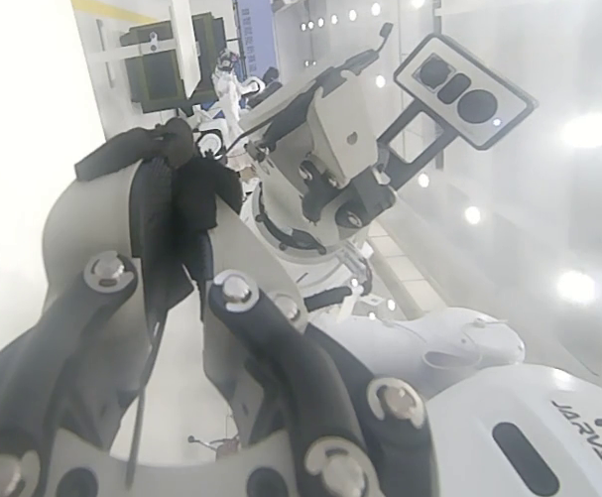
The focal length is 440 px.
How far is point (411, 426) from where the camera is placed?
8.1 cm

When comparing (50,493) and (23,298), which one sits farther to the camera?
(23,298)

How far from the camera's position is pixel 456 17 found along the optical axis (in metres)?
5.785

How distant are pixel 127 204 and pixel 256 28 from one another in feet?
22.201

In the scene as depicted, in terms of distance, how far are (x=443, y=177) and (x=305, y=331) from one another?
6.929 m

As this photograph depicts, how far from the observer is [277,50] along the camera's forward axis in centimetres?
659.2

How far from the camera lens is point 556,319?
5809 millimetres

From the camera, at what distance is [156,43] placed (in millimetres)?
2134

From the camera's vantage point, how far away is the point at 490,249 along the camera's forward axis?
635.0 cm

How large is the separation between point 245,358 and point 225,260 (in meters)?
0.021

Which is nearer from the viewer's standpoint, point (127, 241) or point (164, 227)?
point (127, 241)

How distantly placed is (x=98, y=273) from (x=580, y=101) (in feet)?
18.655

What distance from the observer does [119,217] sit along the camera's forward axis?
10.2cm

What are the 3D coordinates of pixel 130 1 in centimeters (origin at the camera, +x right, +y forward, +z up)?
(-146.7, 336.3, 216.2)

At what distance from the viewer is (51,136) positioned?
55.3 cm

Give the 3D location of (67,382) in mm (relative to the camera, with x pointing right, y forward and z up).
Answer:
(-40, 72, -23)
